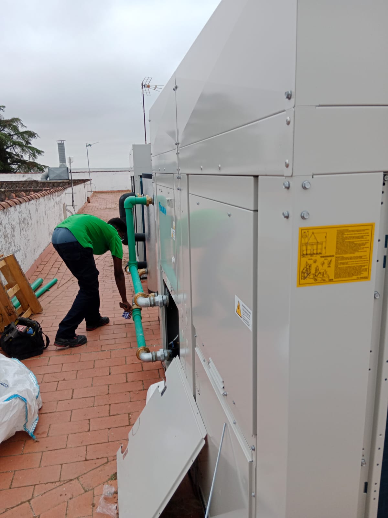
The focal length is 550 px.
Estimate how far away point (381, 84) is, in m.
1.831
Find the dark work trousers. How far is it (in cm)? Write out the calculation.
Position in the image: (86, 291)
Opposite edges: (73, 337), (76, 241)
Span in the image = sqrt((76 - 73)^2 + (337 - 241)^2) = 96 px
Physical span ≈ 78.8 cm
Depth = focal length * physical span / span in the image = 550 * 78.8 / 96 = 451.5 cm
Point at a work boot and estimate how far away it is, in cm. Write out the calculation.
Position in the image: (71, 341)
Opposite edges: (54, 343), (87, 339)
Span in the image = sqrt((87 - 54)^2 + (343 - 339)^2) = 33 px
Physical span ≈ 27.1 cm
Depth = focal length * physical span / span in the image = 550 * 27.1 / 33 = 451.7 cm
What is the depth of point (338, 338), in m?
1.913
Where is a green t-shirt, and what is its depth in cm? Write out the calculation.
Position in the image: (94, 234)
Opposite edges: (66, 219), (122, 250)
Span in the image = sqrt((122 - 66)^2 + (250 - 219)^2) = 64 px
Physical span ≈ 53.5 cm
Depth = focal length * physical span / span in the image = 550 * 53.5 / 64 = 459.8 cm
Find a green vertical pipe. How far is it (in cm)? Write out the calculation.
Position in the image: (134, 264)
Opposite edges: (130, 196), (139, 346)
Span in the image = sqrt((139 - 130)^2 + (346 - 196)^2) = 150 px
Physical span ≈ 113.0 cm
Depth = focal length * physical span / span in the image = 550 * 113.0 / 150 = 414.3 cm
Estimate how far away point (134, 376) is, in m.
3.968
